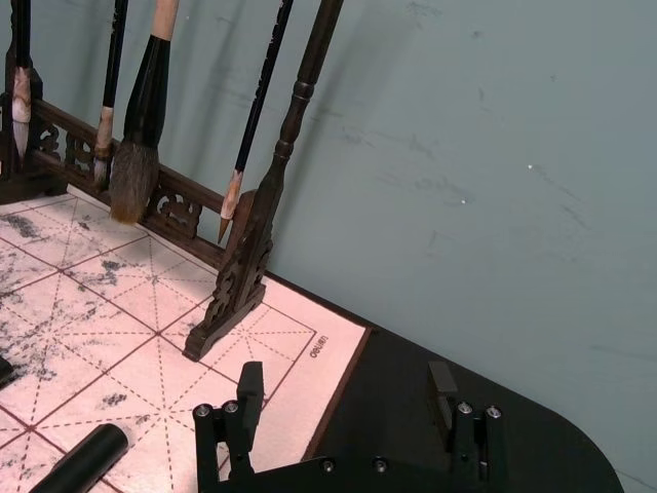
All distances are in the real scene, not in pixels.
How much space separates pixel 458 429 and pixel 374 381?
0.744 ft

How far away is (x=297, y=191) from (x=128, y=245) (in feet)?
0.570

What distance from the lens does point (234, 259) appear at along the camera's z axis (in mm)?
293

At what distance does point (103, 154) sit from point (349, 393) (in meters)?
0.276

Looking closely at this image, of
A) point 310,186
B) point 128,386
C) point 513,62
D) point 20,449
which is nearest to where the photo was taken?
point 20,449

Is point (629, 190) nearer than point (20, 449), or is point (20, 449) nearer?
point (20, 449)

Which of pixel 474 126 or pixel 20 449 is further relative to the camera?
pixel 474 126

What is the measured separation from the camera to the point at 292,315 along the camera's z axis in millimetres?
390

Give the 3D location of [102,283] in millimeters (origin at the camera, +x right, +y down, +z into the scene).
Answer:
(-186, 31, 335)

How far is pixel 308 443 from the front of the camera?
0.275 m

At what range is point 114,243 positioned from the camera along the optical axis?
1.266ft

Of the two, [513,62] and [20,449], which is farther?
[513,62]

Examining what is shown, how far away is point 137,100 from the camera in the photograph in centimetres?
27.7

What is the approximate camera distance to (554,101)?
330 mm

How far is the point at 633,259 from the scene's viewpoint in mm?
352

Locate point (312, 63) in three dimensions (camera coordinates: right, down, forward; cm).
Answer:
(-0.8, -11.3, 24.9)

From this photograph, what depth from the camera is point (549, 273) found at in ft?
1.235

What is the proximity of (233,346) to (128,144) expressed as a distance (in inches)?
6.82

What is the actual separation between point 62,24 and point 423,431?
54.0 cm

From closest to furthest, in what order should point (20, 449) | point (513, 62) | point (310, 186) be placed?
1. point (20, 449)
2. point (513, 62)
3. point (310, 186)

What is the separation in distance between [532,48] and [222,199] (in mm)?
275

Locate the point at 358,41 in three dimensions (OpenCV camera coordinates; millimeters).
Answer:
(29, -182, 357)

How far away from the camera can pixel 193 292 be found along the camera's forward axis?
0.368 m
